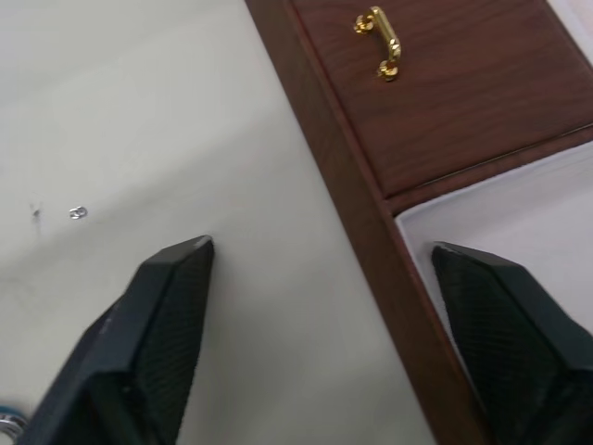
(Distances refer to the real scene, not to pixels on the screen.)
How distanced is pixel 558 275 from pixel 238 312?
9.4cm

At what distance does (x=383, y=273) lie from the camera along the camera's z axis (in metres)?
0.091

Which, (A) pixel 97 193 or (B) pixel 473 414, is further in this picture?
(A) pixel 97 193

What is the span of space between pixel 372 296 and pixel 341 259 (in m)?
0.014

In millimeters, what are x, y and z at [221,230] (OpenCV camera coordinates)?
(-21, 2, 104)

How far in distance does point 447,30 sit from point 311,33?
3.9 centimetres

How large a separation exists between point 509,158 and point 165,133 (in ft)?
0.318

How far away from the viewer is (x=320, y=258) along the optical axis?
10.5 centimetres

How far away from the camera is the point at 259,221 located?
0.107 meters

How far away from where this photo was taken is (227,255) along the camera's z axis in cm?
10.2

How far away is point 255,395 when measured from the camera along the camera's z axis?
9.1 cm

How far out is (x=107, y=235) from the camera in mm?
101

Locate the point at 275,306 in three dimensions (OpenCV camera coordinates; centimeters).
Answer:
(-0.5, 2.3, 10.0)

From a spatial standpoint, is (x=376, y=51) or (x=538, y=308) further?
(x=376, y=51)

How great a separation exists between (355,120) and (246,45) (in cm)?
5.8

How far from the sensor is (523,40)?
0.103 m

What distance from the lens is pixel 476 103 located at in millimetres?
94

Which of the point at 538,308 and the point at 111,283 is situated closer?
the point at 538,308

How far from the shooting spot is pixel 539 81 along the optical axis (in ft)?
0.325

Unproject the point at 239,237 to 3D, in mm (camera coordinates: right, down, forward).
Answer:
(-16, 4, 104)

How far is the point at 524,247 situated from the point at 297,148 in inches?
2.94
